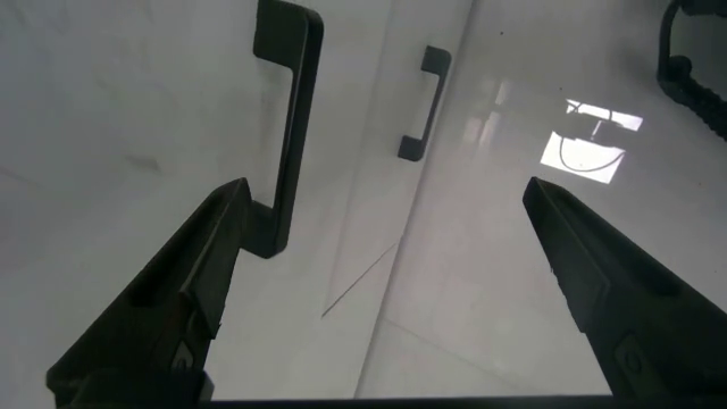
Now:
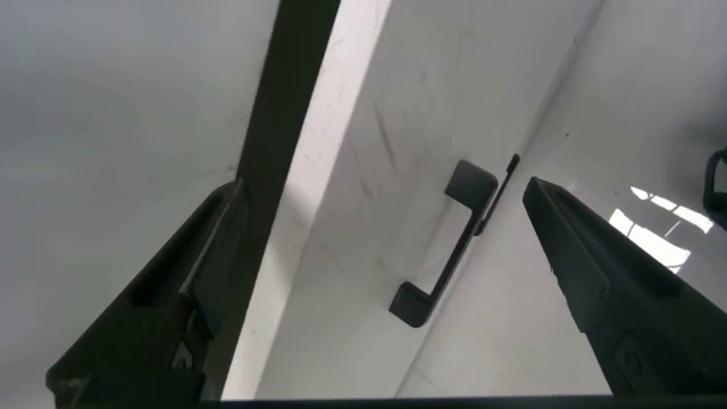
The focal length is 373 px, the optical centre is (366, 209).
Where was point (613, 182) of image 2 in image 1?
[555, 78]
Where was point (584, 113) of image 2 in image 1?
[514, 4]
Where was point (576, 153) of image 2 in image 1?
[512, 54]
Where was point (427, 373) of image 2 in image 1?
[398, 322]
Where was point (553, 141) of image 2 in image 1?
[486, 44]
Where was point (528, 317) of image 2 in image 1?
[489, 243]
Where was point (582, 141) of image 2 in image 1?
[516, 38]
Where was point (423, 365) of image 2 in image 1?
[391, 315]
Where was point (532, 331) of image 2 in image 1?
[494, 256]
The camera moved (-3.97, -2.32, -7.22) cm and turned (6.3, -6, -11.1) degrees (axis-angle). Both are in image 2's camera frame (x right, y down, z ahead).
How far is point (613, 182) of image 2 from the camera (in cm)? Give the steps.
In image 1: (555, 78)
Lens distortion: small
Without the rotation = (555, 78) rotated by (-6.3, 6, 11.1) degrees = (620, 159)
Parallax in y = 159 - 182 = -23 px
Pixels from centre = 159 - 209 = -50 px
Depth = (focal length * move down - pixels from centre * move ahead) / parallax = (373 * (-2.32) - (-50) * (-7.22)) / (-23) = (-865.36 - 361) / (-23) = -1226.36 / (-23) = 53.3 cm
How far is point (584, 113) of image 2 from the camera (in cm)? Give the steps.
In image 1: (514, 4)
Lens distortion: small
Without the rotation = (514, 4) rotated by (-6.3, 6, 11.1) degrees = (586, 81)
Parallax in y = 81 - 113 = -32 px
Pixels from centre = 81 - 209 = -128 px
Depth = (focal length * move down - pixels from centre * move ahead) / parallax = (373 * (-2.32) - (-128) * (-7.22)) / (-32) = (-865.36 - 924.16) / (-32) = -1789.52 / (-32) = 55.9 cm
